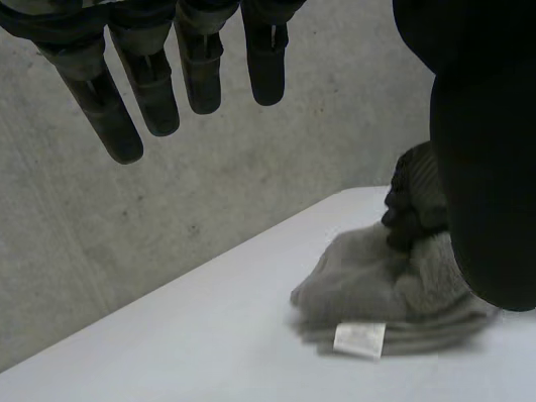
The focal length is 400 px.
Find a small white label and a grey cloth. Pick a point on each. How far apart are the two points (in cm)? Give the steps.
Small white label: at (360, 338), depth: about 39.0 cm
Grey cloth: at (414, 290), depth: about 37.5 cm
Gap across the image: about 6.9 cm
Depth gap = 39.0 - 37.5 = 1.5 cm
Distance = sqrt(gap across the image^2 + depth gap^2) = sqrt(6.9^2 + 1.5^2) = 7.1 cm
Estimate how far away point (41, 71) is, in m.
0.605
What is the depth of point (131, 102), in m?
0.690
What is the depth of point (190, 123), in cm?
76.4
